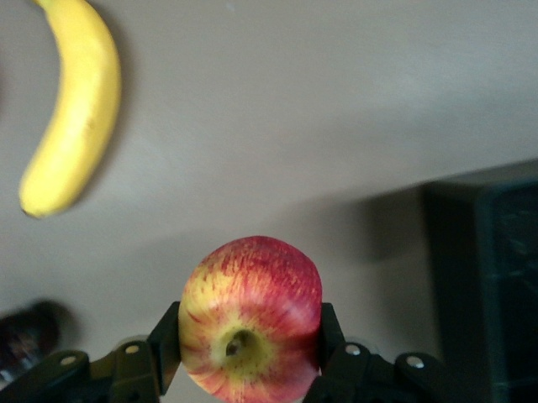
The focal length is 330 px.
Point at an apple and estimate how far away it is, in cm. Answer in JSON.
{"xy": [250, 304], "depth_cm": 12.5}
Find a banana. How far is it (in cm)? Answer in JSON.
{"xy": [70, 151], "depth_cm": 25.5}
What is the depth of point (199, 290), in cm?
13.0
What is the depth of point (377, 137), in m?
0.29
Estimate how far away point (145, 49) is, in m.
0.28
